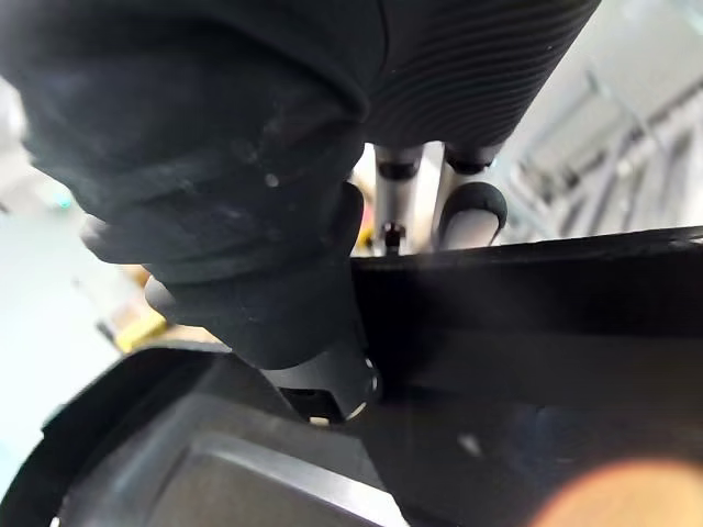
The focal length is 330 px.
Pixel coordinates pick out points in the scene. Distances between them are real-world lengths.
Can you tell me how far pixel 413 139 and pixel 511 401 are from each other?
0.260 feet

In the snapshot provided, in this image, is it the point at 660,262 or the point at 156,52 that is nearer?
the point at 156,52

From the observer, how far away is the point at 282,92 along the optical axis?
0.137ft

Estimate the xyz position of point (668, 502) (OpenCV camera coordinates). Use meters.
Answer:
(0.078, 0.054, 0.076)

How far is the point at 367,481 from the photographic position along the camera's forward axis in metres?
0.103

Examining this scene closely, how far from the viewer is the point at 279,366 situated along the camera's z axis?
7.4cm

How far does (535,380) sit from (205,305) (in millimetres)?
93

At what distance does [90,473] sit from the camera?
0.183m

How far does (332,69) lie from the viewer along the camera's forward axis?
43 mm

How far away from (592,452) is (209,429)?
139mm

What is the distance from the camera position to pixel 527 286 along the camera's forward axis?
95 mm

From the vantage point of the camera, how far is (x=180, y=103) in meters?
0.040

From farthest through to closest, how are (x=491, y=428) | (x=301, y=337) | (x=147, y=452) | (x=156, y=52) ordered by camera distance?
(x=147, y=452)
(x=491, y=428)
(x=301, y=337)
(x=156, y=52)

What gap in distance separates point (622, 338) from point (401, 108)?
0.090m

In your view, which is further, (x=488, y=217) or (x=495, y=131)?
(x=488, y=217)

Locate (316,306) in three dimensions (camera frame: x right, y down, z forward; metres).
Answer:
(-0.005, 0.006, 0.066)

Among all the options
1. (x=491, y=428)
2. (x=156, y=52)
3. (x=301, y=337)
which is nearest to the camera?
(x=156, y=52)

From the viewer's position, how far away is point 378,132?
7.3 cm

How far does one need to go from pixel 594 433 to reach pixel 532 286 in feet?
0.135

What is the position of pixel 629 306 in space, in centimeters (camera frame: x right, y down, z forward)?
(7.8, 0.8, 8.9)

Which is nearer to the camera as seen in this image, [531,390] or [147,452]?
[531,390]

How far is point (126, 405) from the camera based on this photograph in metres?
0.200
